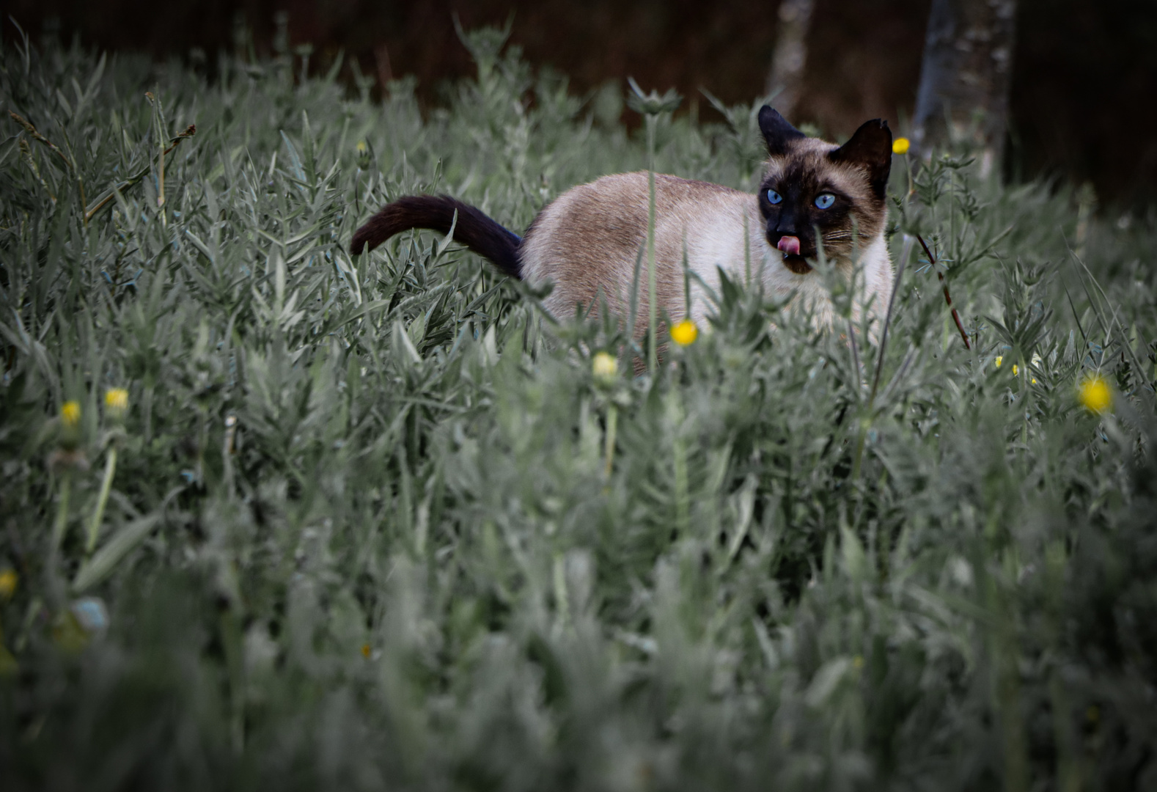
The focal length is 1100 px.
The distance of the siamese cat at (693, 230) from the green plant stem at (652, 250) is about 0.277 metres.
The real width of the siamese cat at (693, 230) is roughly 0.124 metres.
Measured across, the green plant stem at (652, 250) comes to 0.004 metres.
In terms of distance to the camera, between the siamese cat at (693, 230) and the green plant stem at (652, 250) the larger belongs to the siamese cat.
